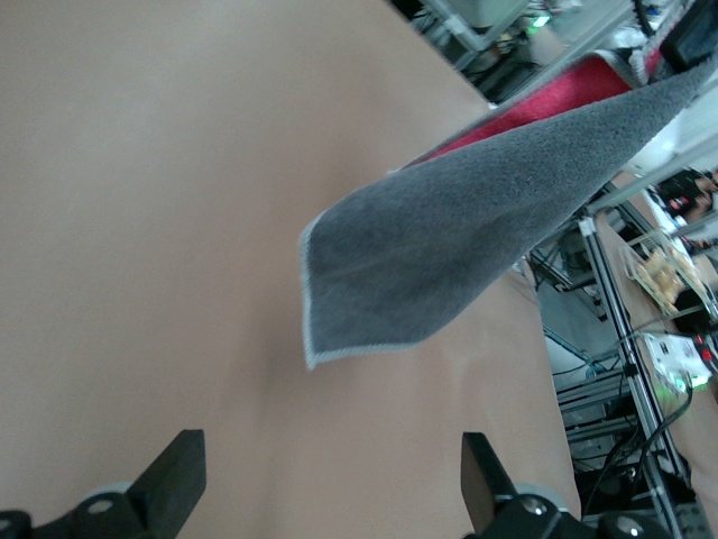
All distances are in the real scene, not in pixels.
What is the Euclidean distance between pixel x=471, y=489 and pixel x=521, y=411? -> 69.3 centimeters.
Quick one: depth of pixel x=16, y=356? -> 33.7 centimeters.
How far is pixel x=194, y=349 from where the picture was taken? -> 43.2 centimeters.
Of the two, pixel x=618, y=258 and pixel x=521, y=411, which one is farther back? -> Pixel x=618, y=258.
